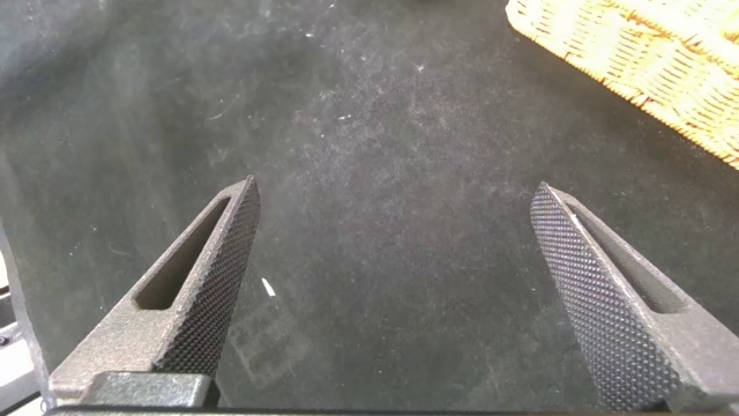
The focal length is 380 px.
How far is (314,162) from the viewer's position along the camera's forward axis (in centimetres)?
29.9

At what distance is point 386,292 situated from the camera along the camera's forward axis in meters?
0.253

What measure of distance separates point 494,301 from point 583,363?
58mm

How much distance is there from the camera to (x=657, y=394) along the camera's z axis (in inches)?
2.91

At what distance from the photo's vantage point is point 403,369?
23.6 centimetres

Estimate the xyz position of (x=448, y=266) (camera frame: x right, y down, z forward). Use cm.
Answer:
(5.4, 3.6, 24.8)

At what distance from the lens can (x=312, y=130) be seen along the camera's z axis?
31.0cm

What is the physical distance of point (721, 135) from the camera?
21.7 centimetres

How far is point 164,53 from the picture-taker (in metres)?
0.381

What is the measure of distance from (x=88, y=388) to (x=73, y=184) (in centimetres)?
37.7

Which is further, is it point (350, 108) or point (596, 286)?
point (350, 108)

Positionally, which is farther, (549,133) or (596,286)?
(549,133)

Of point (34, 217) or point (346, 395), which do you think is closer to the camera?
point (346, 395)

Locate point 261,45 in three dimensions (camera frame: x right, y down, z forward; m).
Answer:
(-0.099, -0.157, 0.353)

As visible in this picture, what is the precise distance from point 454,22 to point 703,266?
24.1cm

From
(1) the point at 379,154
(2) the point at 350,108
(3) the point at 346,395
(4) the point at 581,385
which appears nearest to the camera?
(4) the point at 581,385

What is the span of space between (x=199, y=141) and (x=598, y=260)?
32.7 cm

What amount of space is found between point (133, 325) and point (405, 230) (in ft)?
0.657

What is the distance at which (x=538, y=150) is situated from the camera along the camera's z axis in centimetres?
25.6

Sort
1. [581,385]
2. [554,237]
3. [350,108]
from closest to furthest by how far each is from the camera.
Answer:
[554,237]
[581,385]
[350,108]

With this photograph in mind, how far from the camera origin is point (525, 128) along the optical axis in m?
0.263

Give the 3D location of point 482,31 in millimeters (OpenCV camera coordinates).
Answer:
(92, -143, 297)

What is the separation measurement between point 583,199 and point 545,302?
7.1 cm
